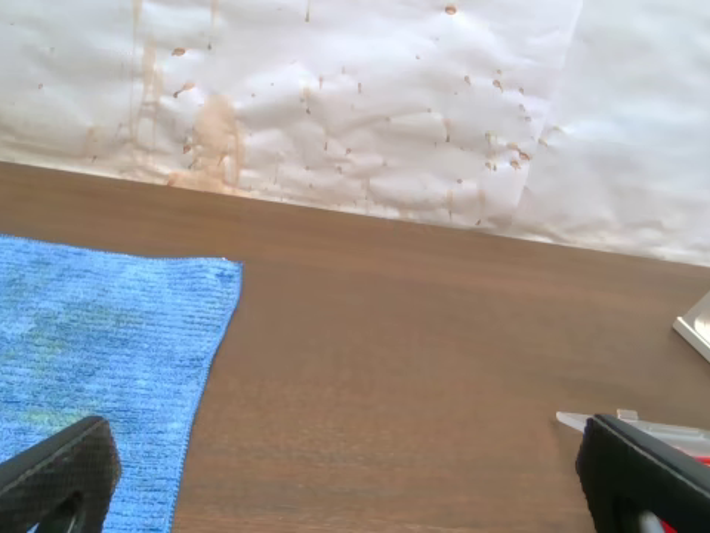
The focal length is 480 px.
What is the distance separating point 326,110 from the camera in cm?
57.0

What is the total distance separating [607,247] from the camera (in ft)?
2.216

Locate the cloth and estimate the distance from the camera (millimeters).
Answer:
(21,356), 309 millimeters

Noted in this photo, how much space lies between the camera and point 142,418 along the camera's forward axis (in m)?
0.286

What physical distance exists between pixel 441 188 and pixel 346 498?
1.425ft

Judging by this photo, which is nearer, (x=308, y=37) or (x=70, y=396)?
(x=70, y=396)

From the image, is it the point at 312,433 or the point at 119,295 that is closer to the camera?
the point at 312,433

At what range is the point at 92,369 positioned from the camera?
0.312m

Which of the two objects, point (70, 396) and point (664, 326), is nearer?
point (70, 396)

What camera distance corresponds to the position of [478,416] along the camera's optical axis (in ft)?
1.142

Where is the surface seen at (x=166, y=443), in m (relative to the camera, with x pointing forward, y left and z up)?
(0.275, 0.110, -0.103)

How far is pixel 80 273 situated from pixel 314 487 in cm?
27.3

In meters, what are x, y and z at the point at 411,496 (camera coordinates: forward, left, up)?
(0.281, -0.033, -0.135)

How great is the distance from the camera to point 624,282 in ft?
1.951

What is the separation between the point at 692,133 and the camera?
24.05 inches

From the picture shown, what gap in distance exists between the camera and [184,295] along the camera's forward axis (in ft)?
1.307

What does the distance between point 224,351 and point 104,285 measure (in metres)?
0.126

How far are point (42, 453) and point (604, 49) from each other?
653 millimetres
